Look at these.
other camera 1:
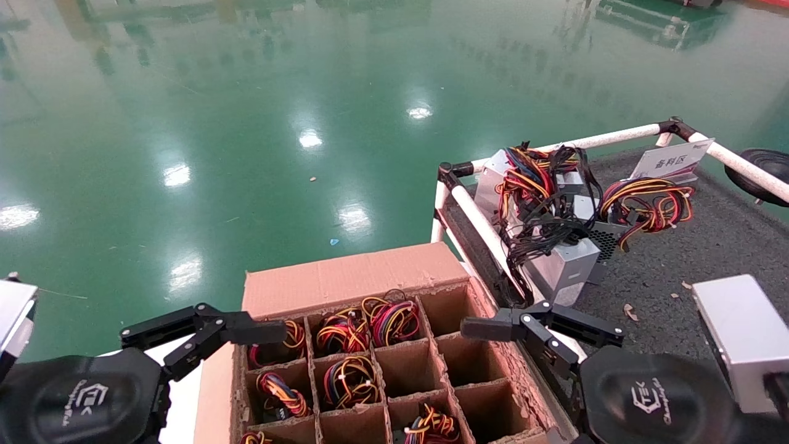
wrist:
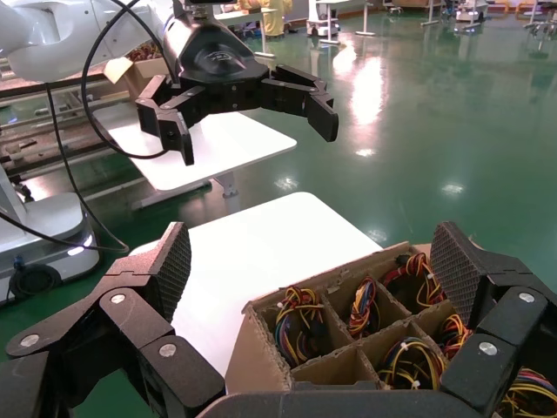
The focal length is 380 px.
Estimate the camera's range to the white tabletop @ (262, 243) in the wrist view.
0.96 m

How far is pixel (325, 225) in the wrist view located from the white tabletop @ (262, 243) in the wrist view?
0.18 m

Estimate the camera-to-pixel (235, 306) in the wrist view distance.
0.78 m

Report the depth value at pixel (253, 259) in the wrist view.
0.91 m

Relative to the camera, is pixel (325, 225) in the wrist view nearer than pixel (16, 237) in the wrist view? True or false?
True

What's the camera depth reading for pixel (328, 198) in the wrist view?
2.33 m

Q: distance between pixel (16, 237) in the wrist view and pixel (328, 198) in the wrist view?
1.59 m

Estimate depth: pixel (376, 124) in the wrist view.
3.23 m

